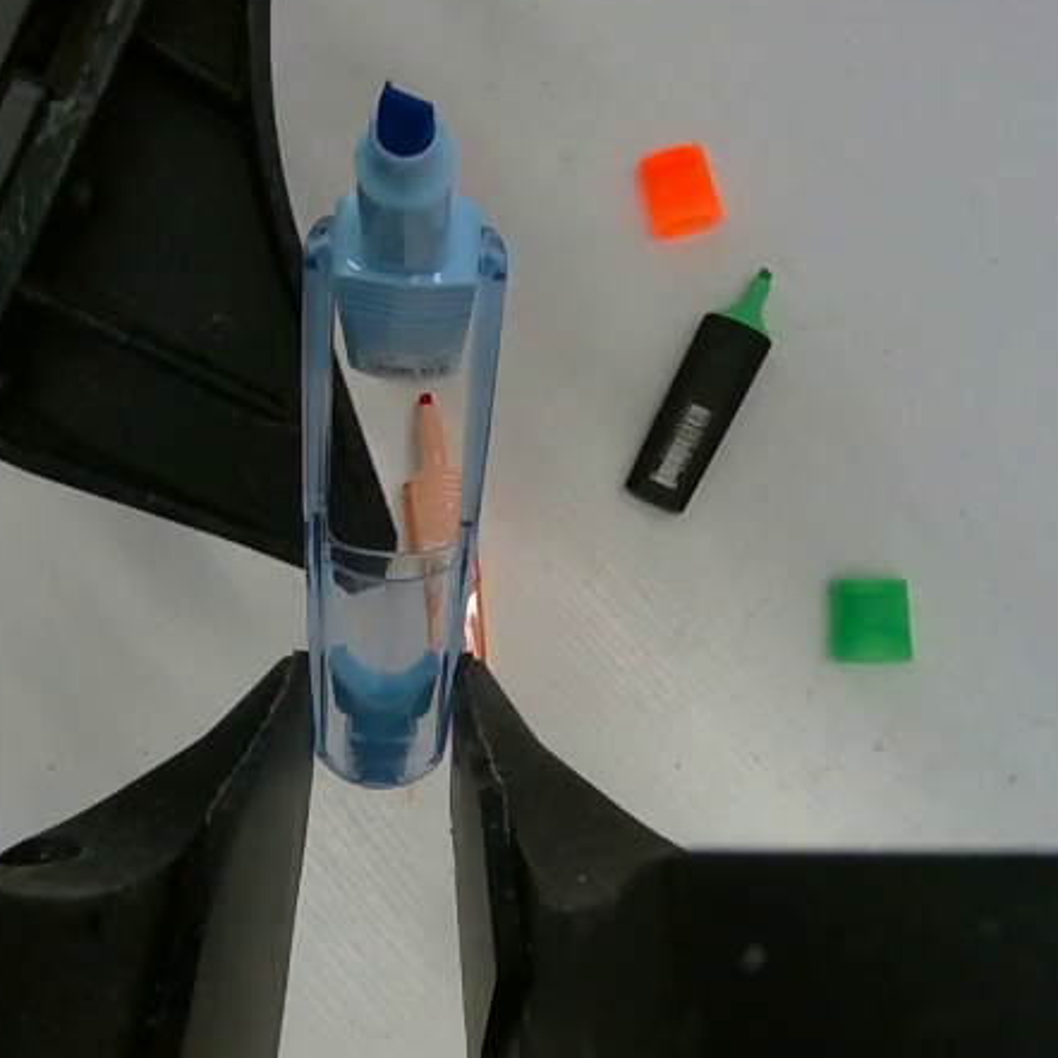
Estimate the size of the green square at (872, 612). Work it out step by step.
True size ≈ 3.0 cm
Opposite edges: (872, 578), (872, 661)
Size in the image = 661 - 578 = 83 px
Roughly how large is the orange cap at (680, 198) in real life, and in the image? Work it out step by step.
True size ≈ 3.4 cm
Opposite edges: (664, 149), (692, 233)
Size in the image = √((692 - 664)² + (233 - 149)²) = 89 px
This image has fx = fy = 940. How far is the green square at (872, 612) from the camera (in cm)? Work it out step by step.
Depth = focal length · true size / size in the image = 940 · 3.0 / 83 = 34.0 cm
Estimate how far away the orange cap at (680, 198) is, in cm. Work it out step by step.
Depth = focal length · true size / size in the image = 940 · 3.4 / 89 = 35.9 cm
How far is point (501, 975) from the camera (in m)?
0.07
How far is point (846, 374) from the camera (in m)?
0.36
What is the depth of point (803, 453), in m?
0.35
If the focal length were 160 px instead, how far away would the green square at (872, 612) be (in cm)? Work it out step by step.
Depth = focal length · true size / size in the image = 160 · 3.0 / 83 = 5.8 cm
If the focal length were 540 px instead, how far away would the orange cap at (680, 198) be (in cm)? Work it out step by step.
Depth = focal length · true size / size in the image = 540 · 3.4 / 89 = 20.6 cm
